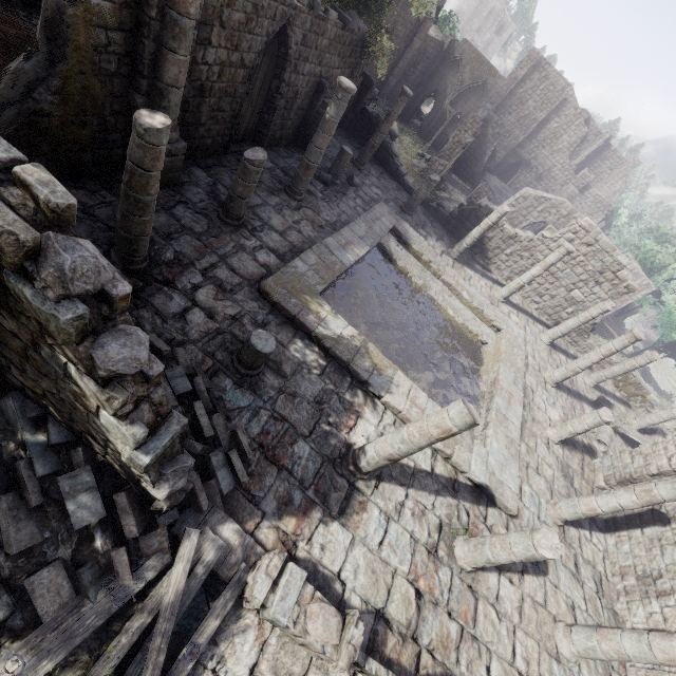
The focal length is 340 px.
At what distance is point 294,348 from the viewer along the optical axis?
28.8ft

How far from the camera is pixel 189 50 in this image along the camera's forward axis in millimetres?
7121

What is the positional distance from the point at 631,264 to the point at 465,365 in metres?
24.3

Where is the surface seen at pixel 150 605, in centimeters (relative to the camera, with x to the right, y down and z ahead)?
(-257, 367, 464)

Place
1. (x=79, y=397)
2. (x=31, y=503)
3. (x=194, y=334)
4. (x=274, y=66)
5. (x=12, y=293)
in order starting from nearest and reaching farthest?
(x=12, y=293) < (x=79, y=397) < (x=31, y=503) < (x=194, y=334) < (x=274, y=66)

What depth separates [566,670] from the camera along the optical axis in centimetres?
799

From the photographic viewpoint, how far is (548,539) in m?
6.75

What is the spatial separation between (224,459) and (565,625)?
9503 millimetres

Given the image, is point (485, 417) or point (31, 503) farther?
point (485, 417)

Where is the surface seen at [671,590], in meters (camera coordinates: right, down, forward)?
(9.53, 7.23, 9.66)

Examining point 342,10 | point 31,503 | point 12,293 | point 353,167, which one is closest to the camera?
point 12,293

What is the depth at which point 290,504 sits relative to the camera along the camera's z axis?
6.53m

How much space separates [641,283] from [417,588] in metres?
32.1

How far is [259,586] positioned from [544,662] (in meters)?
7.57

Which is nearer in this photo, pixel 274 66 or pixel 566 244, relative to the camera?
pixel 274 66

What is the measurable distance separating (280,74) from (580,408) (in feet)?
62.7

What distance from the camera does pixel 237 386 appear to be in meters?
7.30

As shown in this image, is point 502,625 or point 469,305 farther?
point 469,305

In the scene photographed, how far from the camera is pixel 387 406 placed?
9.24 meters

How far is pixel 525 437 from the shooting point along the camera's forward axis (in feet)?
40.7

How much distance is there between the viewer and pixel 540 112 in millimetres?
39031

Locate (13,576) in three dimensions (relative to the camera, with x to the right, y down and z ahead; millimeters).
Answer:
(-3938, 2888, 4098)

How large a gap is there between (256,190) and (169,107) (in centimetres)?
399
